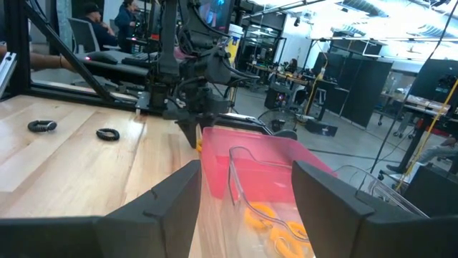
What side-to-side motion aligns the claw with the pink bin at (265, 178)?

Maybe 0.06 m to the right.

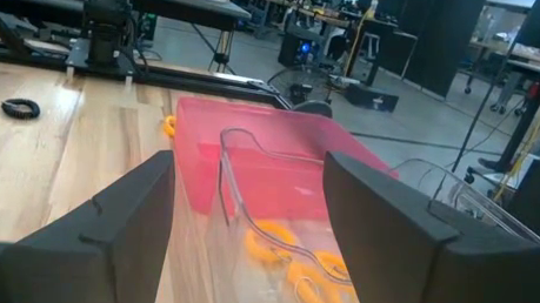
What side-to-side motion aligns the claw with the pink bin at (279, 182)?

Maybe 0.06 m to the right.

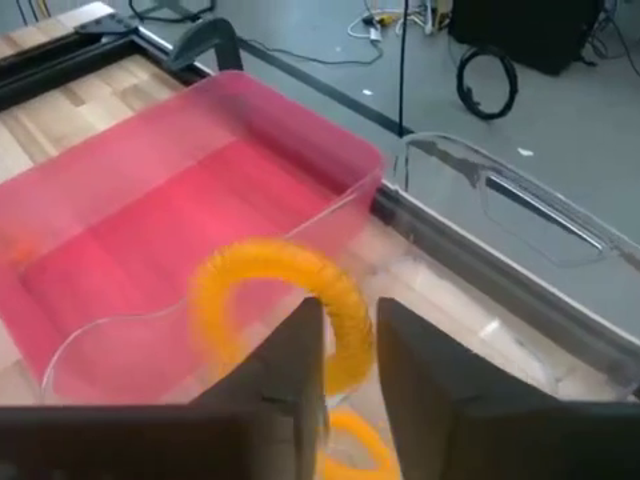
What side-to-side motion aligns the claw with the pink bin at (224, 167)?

Maybe 0.09 m to the left.

